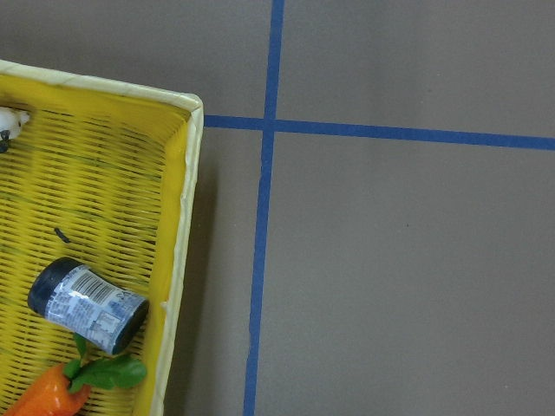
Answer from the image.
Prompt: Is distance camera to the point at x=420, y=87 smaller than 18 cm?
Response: No

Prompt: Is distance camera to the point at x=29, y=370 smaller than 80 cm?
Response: Yes

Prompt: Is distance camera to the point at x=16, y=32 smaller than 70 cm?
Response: Yes

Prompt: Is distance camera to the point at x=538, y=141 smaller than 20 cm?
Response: No

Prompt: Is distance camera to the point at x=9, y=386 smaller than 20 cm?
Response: No

